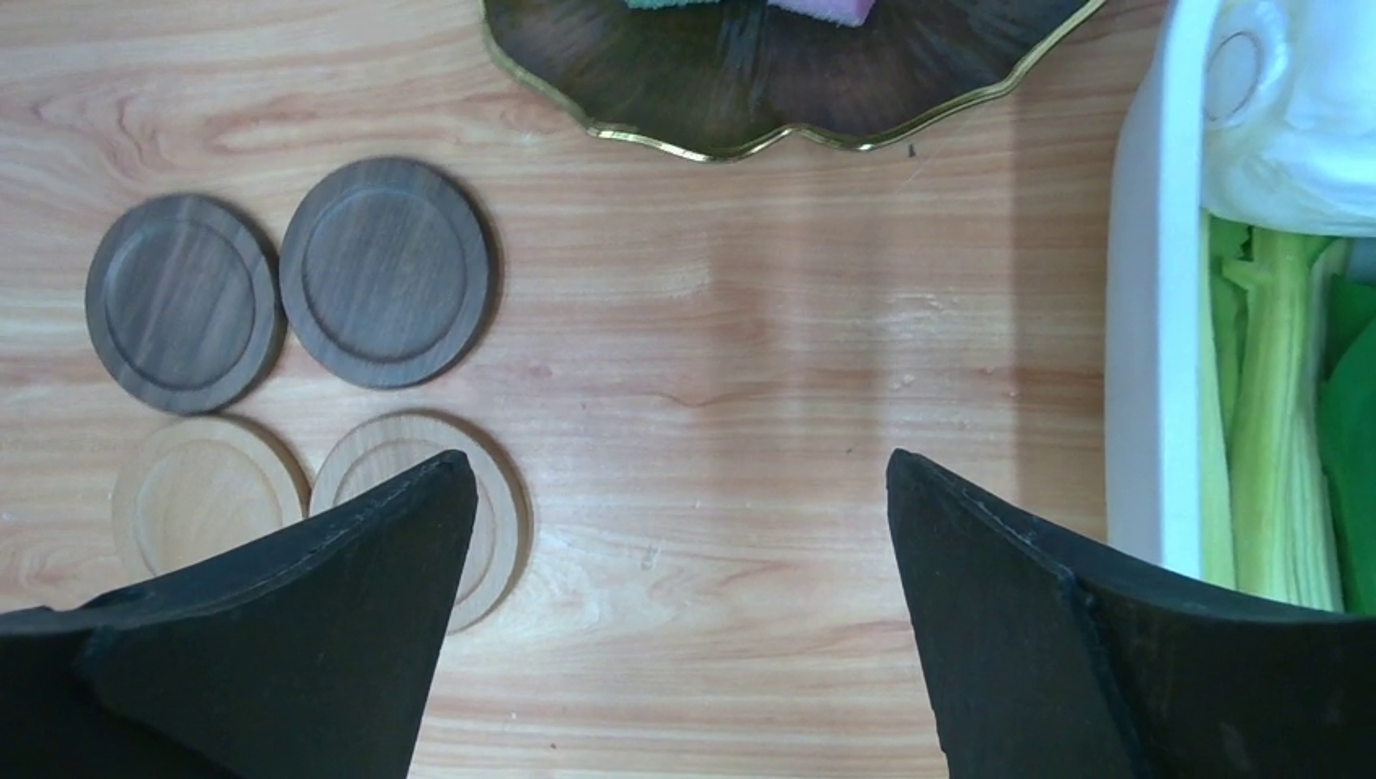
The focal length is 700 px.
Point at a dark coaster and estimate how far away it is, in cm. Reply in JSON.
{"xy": [385, 247], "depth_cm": 27.0}
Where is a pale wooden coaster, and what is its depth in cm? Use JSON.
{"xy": [213, 490], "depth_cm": 28.9}
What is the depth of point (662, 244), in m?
0.260
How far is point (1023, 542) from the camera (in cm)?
9.3
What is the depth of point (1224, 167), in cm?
17.2
